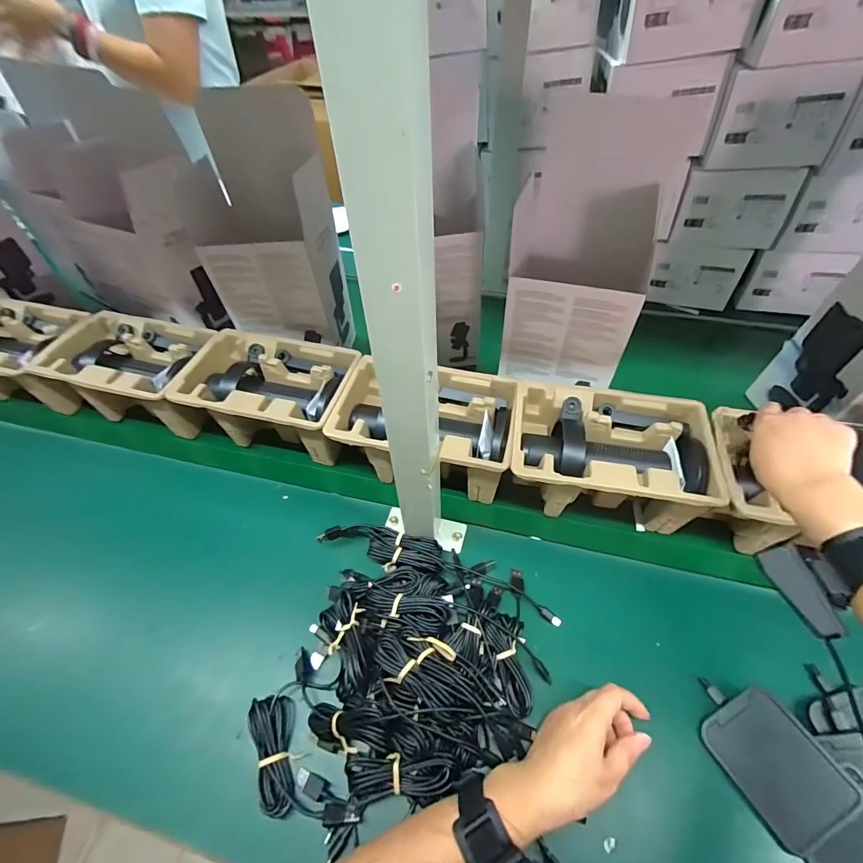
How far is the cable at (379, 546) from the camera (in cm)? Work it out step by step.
Opposite edges: (321, 534), (444, 567)
Actual size ≈ 15.0 cm
Apparent size = √((444 - 321)² + (567 - 534)²) = 127 px
Focal length ≈ 420 px
Depth = focal length · actual size / apparent size = 420 · 15.0 / 127 = 49.6 cm
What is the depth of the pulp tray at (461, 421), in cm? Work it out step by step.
Opposite edges: (327, 419), (511, 458)
Actual size ≈ 25.0 cm
Apparent size = √((511 - 327)² + (458 - 419)²) = 188 px
Depth = focal length · actual size / apparent size = 420 · 25.0 / 188 = 55.9 cm
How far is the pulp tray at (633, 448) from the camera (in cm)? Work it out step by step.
Opposite edges: (512, 446), (723, 473)
Actual size ≈ 26.6 cm
Apparent size = √((723 - 512)² + (473 - 446)²) = 213 px
Depth = focal length · actual size / apparent size = 420 · 26.6 / 213 = 52.5 cm
